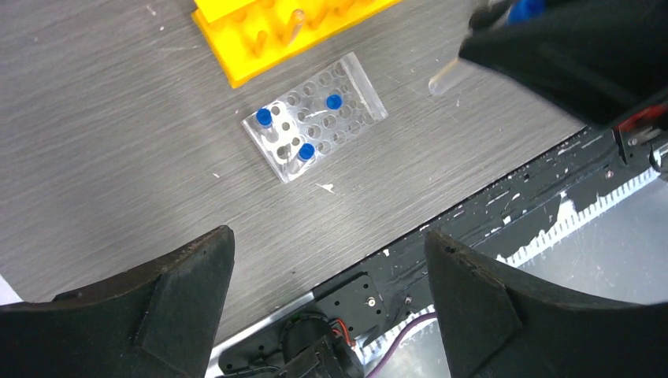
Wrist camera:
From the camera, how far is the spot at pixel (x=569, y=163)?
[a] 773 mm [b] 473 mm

b

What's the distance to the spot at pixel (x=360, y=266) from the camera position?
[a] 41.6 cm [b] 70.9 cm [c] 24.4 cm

a

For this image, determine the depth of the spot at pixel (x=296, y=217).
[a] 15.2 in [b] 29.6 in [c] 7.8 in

a

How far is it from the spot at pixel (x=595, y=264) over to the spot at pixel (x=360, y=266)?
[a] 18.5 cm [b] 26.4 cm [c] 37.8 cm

c

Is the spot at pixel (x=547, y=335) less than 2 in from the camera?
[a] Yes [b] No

b

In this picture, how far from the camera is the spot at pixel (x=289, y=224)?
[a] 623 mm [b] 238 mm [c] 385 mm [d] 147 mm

c

